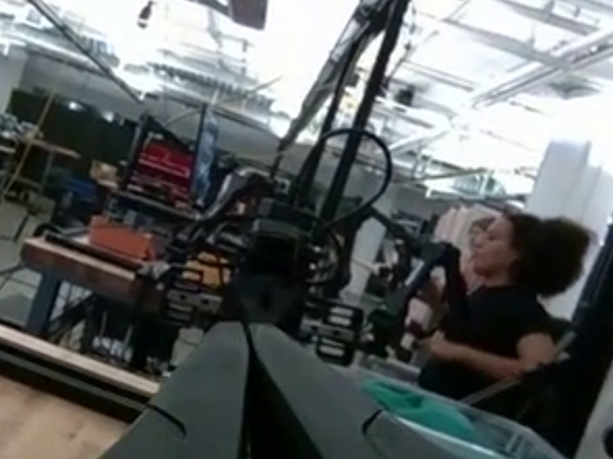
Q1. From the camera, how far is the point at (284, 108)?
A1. 5.89 metres

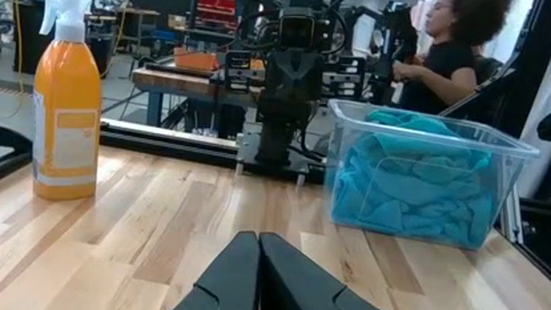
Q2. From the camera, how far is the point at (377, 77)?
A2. 1.90 metres

